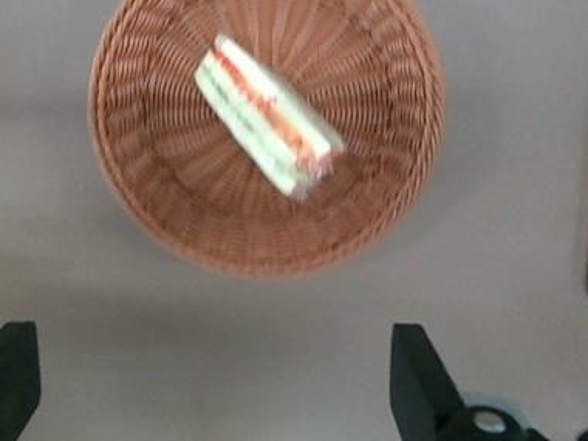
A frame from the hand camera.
**Question:** How far ahead, along the approach direction, is the round reddish-brown wicker basket near x=384, y=163 from the gripper fingers in centimeters?
**Answer:** 36.9 cm

**Question:** If I wanted my jaws lined up with the round reddish-brown wicker basket near x=384, y=163, how far would I slide sideways in centimeters?
**Answer:** Right: 12.1 cm

